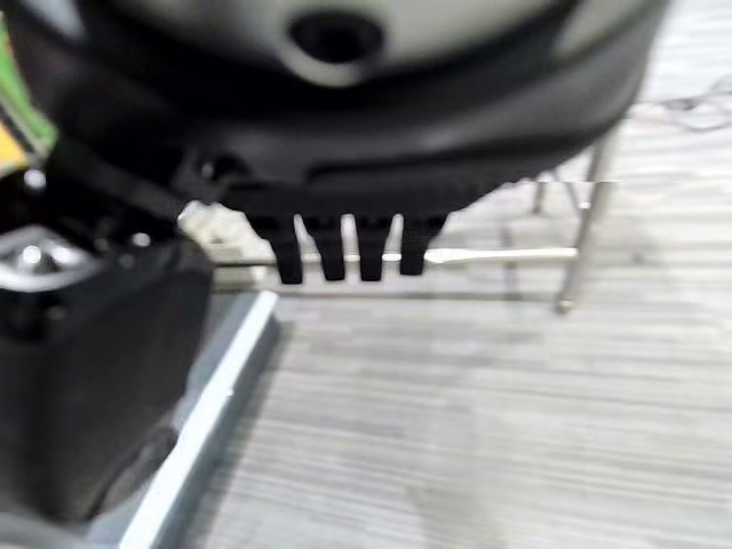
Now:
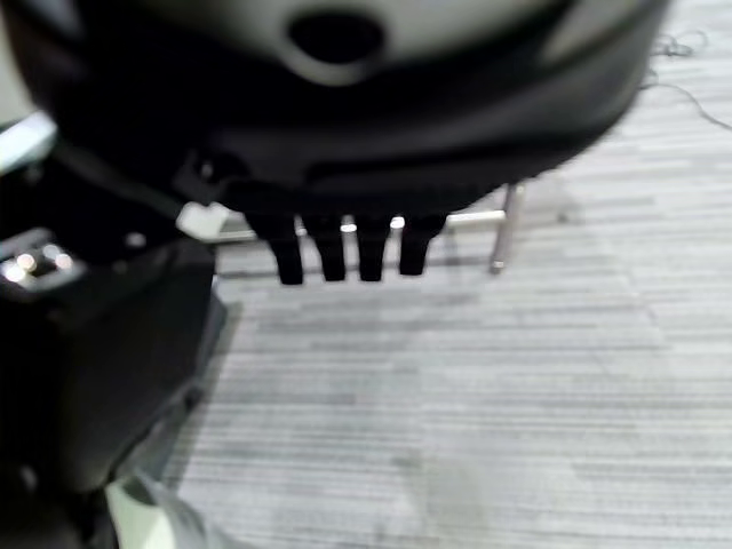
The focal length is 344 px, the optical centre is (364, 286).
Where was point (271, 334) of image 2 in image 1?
[321, 355]
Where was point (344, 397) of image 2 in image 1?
[392, 429]
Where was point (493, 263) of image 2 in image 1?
[560, 302]
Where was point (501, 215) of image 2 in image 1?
[573, 253]
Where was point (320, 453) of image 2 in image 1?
[364, 487]
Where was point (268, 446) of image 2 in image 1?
[311, 471]
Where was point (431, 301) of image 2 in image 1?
[489, 336]
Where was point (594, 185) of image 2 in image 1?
[675, 226]
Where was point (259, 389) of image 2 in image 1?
[305, 410]
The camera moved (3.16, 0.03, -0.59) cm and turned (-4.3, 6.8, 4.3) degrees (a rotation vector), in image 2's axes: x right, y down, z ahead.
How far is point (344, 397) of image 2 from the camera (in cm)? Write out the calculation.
Match in image 1: (392, 429)
Lens distortion: small
Corrected for the turn = (392, 429) rotated by (4.3, -6.8, -4.3) degrees = (360, 398)
Shift in x = 360 − 344 = 16 px
Pixels from centre = 360 − 364 = -4 px
Depth = (focal length × move right − pixels from centre × move ahead) / shift = (344 × 3.16 − (-4) × (-0.59)) / 16 = (1087.04 − 2.36) / 16 = 1084.68 / 16 = 67.8 cm
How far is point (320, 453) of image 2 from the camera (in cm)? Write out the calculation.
Match in image 1: (364, 487)
Lens distortion: small
Corrected for the turn = (364, 487) rotated by (4.3, -6.8, -4.3) degrees = (337, 456)
Shift in x = 337 − 320 = 17 px
Pixels from centre = 337 − 364 = -27 px
Depth = (focal length × move right − pixels from centre × move ahead) / shift = (344 × 3.16 − (-27) × (-0.59)) / 17 = (1087.04 − 15.93) / 17 = 1071.11 / 17 = 63.0 cm
